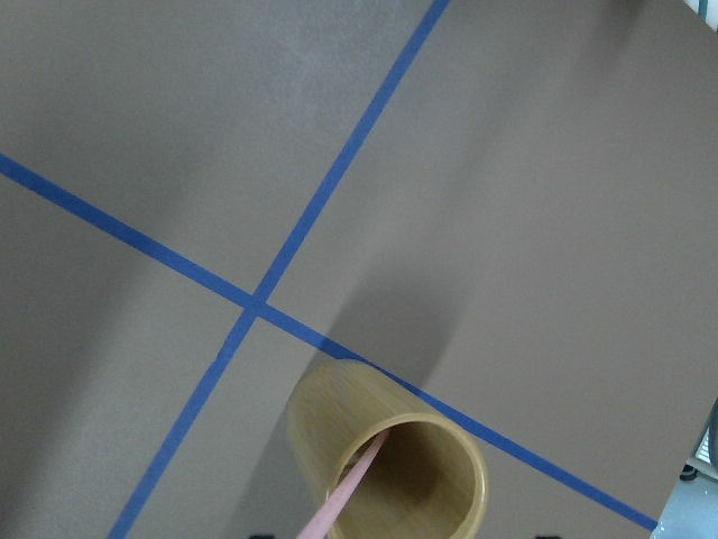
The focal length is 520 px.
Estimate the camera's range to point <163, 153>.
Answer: 326 millimetres
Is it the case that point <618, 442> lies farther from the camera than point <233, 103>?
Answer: Yes
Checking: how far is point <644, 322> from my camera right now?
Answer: 440 millimetres
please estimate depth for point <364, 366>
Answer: 351 millimetres
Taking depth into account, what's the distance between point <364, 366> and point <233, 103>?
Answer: 194 millimetres
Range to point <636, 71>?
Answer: 428 millimetres
